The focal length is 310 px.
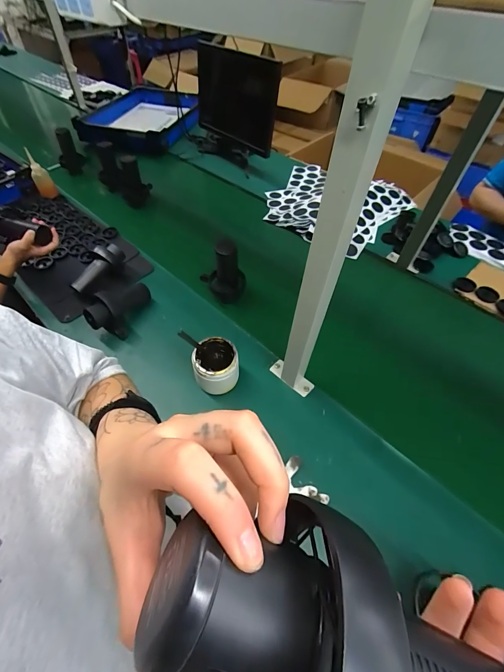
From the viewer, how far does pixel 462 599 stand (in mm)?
169

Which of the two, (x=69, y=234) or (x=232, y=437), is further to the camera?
(x=69, y=234)

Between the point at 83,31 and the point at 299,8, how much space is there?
2601 millimetres

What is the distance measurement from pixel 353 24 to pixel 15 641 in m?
0.524

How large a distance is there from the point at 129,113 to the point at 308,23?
5.594 feet

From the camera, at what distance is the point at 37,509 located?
191 millimetres

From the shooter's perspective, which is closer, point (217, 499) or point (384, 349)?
point (217, 499)

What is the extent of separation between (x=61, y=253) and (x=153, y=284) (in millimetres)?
308

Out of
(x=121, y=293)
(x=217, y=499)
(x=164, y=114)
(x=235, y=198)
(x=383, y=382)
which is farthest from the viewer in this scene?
(x=164, y=114)

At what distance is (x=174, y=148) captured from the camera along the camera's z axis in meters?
1.277

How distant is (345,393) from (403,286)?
0.340 metres

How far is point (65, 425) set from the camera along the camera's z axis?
0.234m

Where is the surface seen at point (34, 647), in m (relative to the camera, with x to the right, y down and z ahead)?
(-0.110, 0.156, 0.155)

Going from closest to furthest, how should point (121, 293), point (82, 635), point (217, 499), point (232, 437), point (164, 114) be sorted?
1. point (217, 499)
2. point (232, 437)
3. point (82, 635)
4. point (121, 293)
5. point (164, 114)

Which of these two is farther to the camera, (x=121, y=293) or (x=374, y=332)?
(x=374, y=332)

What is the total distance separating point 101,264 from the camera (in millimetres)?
786

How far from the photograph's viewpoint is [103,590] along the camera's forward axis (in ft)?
0.666

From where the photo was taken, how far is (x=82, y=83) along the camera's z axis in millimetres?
1586

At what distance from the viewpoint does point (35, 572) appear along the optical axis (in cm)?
17.3

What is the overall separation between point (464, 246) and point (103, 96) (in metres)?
1.767

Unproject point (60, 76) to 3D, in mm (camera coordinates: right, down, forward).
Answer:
(-1094, -1482, 1632)

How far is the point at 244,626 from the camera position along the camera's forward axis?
11.5 cm

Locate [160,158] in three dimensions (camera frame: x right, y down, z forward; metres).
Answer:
(-0.395, -0.756, 1.256)
